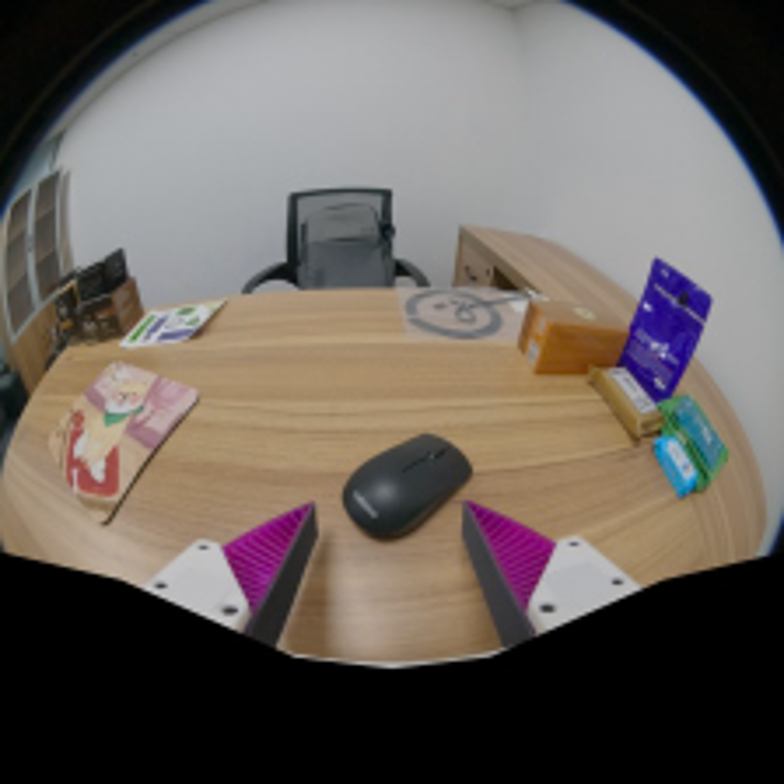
When you look at this picture and think about how far things are from the camera, which would you say is nearer, the dark grey mouse at (397,488) or the booklet at (145,404)?

When the dark grey mouse at (397,488) and the booklet at (145,404) are compared by distance to the camera, the closer is the dark grey mouse.

What is the direct line distance between the booklet at (145,404) and the dark grey mouse at (397,488)?

From the booklet at (145,404) to the dark grey mouse at (397,488) it is 32.3cm.

The dark grey mouse at (397,488) less wide than 8cm?

yes

